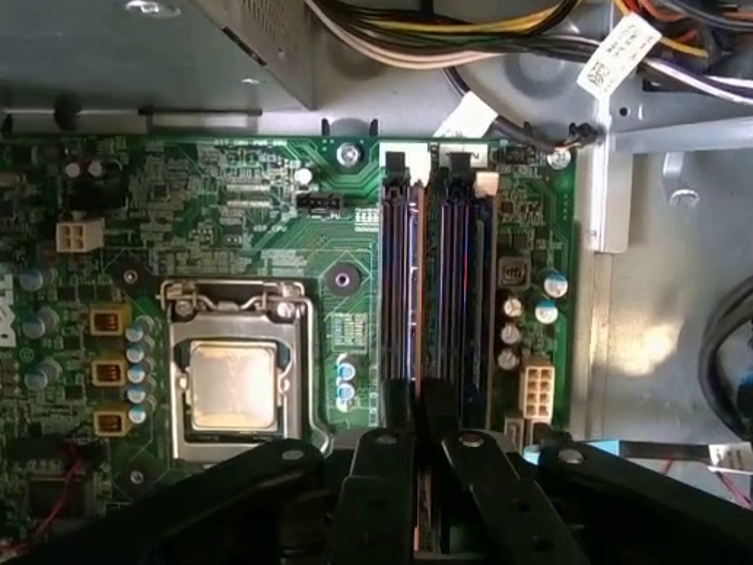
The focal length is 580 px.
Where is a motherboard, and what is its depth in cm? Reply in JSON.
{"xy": [132, 311], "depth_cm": 20.4}
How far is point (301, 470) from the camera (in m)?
0.100
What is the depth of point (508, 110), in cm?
20.6
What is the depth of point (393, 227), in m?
0.187
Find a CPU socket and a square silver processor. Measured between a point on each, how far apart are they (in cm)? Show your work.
CPU socket: at (242, 348), depth ≈ 20.1 cm
Square silver processor: at (232, 374), depth ≈ 20.2 cm
Difference in the image plane ≈ 1.0 cm
Depth difference = 20.2 - 20.1 = 0.1 cm
Straight-line distance = √(difference in the image plane² + depth difference²) = √(1.0² + 0.1²) = 1.0 cm
